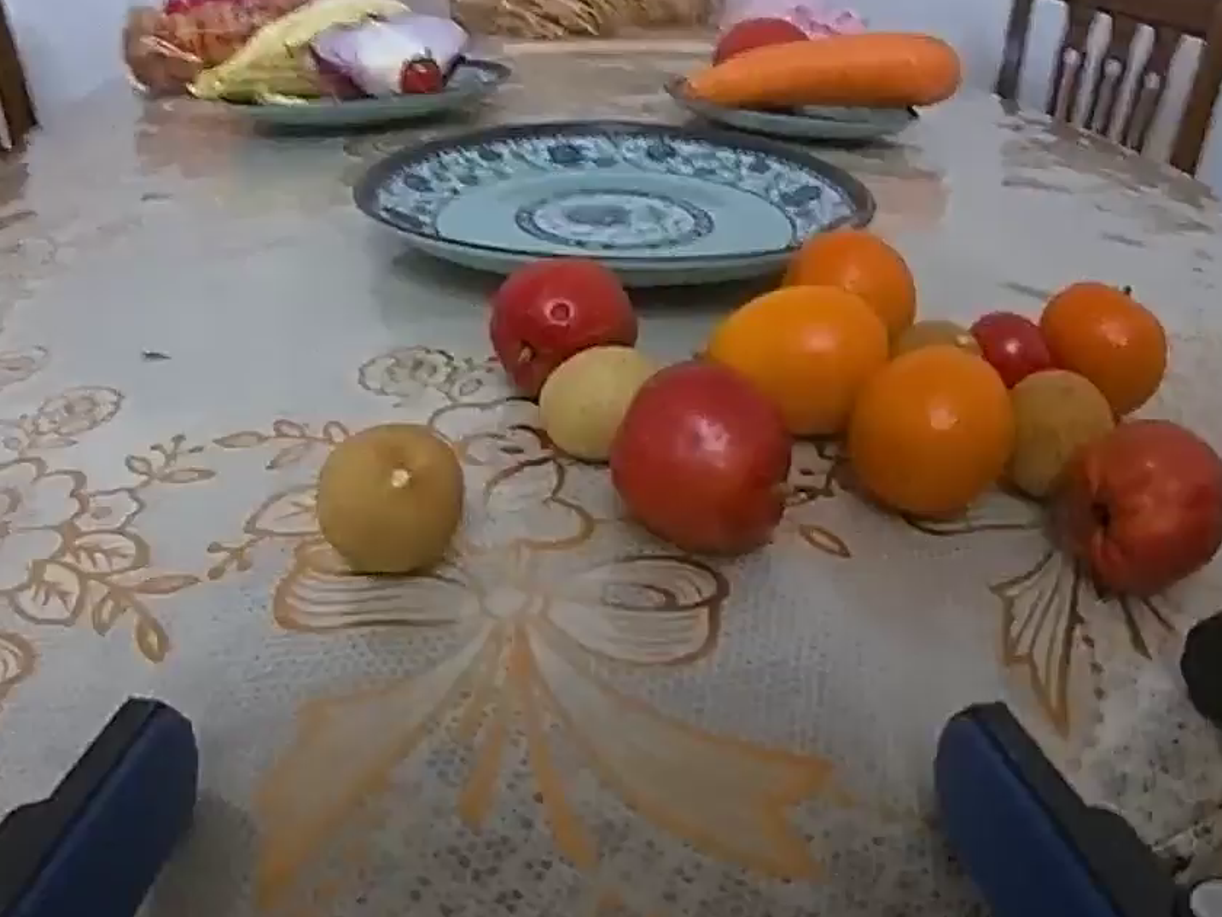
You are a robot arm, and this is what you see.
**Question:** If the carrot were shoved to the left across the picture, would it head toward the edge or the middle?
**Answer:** The middle

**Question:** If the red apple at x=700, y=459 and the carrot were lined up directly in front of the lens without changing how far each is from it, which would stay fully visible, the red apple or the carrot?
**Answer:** The red apple

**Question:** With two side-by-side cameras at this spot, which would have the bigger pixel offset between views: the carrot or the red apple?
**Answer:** The red apple

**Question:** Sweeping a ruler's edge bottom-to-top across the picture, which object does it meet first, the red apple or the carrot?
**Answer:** The red apple

